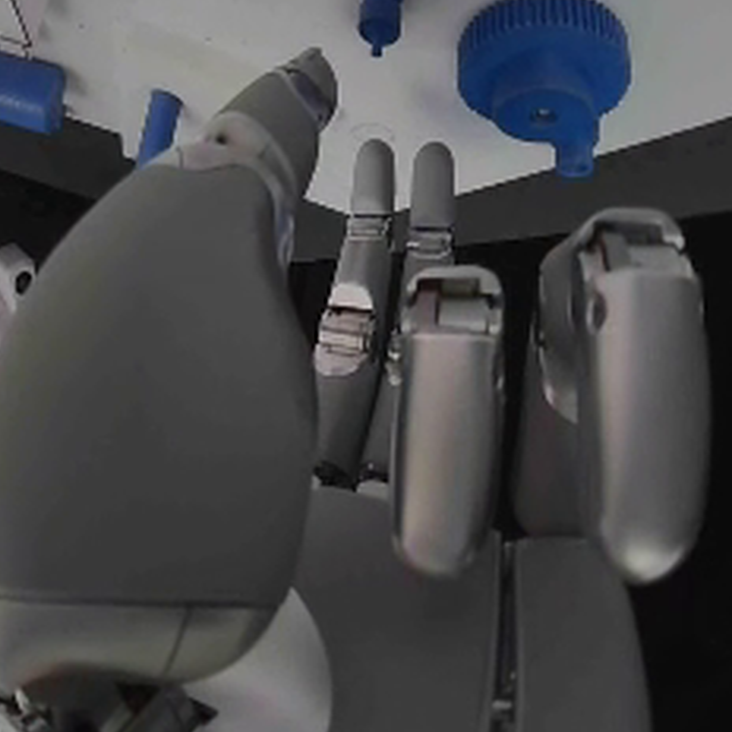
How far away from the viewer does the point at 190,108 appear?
17.1 cm

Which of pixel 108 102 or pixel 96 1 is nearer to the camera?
pixel 96 1

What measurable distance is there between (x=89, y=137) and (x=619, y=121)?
1.174ft

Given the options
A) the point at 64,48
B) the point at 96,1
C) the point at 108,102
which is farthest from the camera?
the point at 108,102

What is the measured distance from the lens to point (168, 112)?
0.158m

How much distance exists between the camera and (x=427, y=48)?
13.5cm

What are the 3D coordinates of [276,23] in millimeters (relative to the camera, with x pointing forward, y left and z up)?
(128, 30, 99)

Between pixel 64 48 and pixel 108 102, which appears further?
pixel 108 102

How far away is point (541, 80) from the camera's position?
0.112 m

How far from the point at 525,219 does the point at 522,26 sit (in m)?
0.207

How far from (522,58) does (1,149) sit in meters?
0.518

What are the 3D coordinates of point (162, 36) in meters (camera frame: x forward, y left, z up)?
(0.133, 0.080, 0.106)

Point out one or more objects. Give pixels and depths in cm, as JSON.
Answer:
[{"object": "small blue peg", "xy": [377, 1], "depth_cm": 10.5}, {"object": "gear", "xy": [534, 64], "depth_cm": 11.1}]

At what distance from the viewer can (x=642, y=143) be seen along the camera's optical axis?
6.74 inches

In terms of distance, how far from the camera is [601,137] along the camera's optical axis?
17.0cm

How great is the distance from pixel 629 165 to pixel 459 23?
133mm

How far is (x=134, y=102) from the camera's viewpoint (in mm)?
170

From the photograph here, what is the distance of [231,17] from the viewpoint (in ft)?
0.413
